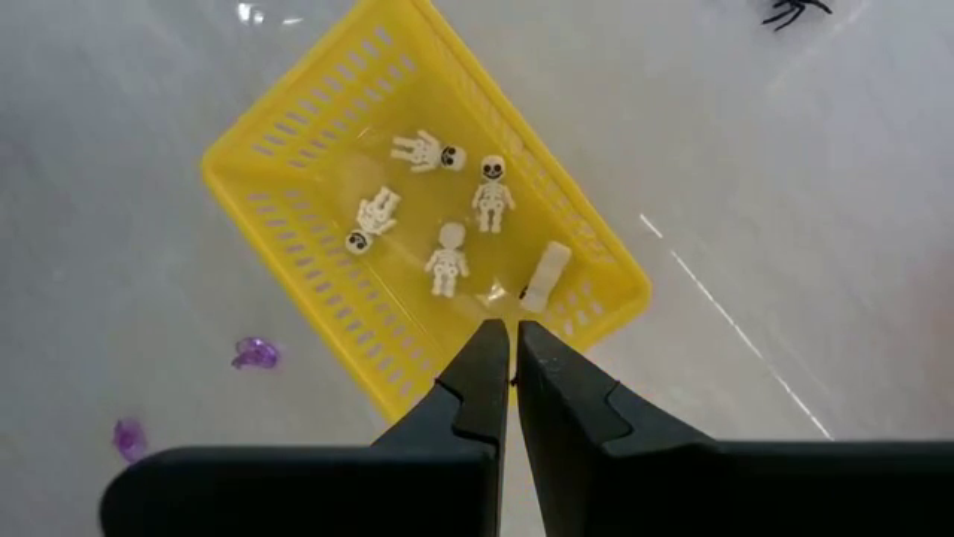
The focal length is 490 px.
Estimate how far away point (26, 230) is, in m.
0.27
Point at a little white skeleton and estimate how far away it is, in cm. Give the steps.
Location: (449, 261)
Edges: (442, 228), (449, 296)
Apparent size = √((449 - 442)² + (296 - 228)²) = 68 px
Real size ≈ 3.2 cm
Depth = focal length × real size / apparent size = 490 × 3.2 / 68 = 23.1 cm
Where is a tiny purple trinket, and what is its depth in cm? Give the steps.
Location: (257, 351)
Edges: (239, 352), (278, 352)
Apparent size = 278 - 239 = 39 px
Real size ≈ 2.0 cm
Depth = focal length × real size / apparent size = 490 × 2.0 / 39 = 25.1 cm
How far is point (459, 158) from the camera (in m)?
0.22
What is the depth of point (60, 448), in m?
0.29
